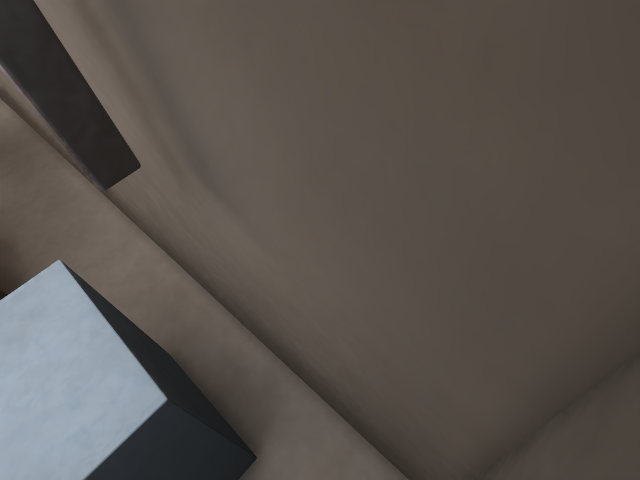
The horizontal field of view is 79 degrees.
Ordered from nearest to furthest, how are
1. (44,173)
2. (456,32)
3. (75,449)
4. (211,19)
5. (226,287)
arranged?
(456,32), (211,19), (75,449), (226,287), (44,173)

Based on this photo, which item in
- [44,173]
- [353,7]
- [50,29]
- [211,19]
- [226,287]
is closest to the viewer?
[353,7]

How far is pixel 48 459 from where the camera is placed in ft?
2.113

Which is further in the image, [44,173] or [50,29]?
[44,173]

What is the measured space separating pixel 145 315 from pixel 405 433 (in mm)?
1168

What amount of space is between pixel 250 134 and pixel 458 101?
214 millimetres

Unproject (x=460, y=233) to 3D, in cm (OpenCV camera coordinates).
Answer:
(8.6, -0.4, 23.4)

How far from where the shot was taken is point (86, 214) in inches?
76.19

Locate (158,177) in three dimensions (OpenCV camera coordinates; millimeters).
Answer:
(-315, -122, 751)

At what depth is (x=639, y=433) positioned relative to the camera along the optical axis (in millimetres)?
140

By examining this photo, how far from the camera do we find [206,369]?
1.339 m

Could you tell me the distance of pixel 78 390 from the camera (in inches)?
28.06

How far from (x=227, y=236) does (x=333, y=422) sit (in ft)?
2.576

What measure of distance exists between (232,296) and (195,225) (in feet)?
1.216

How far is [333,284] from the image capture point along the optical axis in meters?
0.452

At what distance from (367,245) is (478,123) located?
0.167m

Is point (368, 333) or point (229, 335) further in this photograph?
point (229, 335)

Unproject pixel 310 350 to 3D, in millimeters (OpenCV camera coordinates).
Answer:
(-20, 237, 824)

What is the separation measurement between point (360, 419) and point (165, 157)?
2.494 feet

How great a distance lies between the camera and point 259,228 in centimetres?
51.1

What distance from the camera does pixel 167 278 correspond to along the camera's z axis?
161.1 centimetres

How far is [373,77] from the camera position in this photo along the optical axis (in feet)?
0.661

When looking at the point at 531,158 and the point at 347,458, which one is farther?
the point at 347,458
